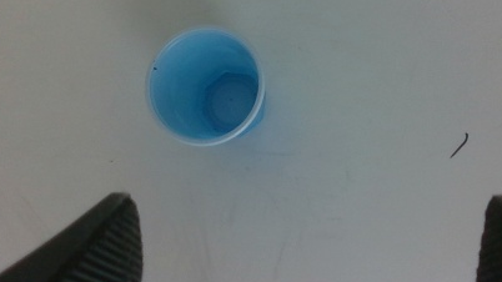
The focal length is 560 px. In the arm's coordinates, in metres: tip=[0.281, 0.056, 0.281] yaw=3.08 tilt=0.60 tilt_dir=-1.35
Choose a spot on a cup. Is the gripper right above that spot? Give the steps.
Cup: at (207, 86)
Where the gripper would land: (369, 217)
Error right in the image ≈ -0.112 m
Error up in the image ≈ 0.091 m
Image right, in the arm's axes = (cos(yaw), sin(yaw)) = (cos(3.08), sin(3.08)) = (-0.998, 0.062)
Image up, in the arm's axes = (-sin(yaw), cos(yaw)) = (-0.062, -0.998)
Move = error right × image right + error up × image up = -0.112 × (-0.998, 0.062) + 0.091 × (-0.062, -0.998) = (0.106, -0.098) m
Goal = tip + move = (0.281, 0.056) + (0.106, -0.098) = (0.387, -0.042) m
Distance to move = √(0.106² + (-0.098)²) = 0.144 m
Lined up (within 0.02 m)? 0.144 ≥ 0.02, so no
